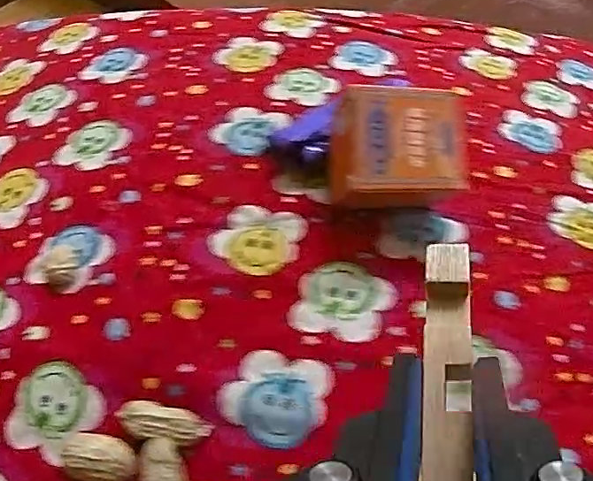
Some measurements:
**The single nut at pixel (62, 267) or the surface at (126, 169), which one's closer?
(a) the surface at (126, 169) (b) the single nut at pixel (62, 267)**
b

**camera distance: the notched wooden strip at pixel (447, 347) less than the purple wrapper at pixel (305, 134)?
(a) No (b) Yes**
b

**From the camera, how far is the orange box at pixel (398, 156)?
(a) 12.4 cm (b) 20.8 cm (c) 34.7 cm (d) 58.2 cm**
b

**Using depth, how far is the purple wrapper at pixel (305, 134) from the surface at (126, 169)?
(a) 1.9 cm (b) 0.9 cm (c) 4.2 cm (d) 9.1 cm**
d

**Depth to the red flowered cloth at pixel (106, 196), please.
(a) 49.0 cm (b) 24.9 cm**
b

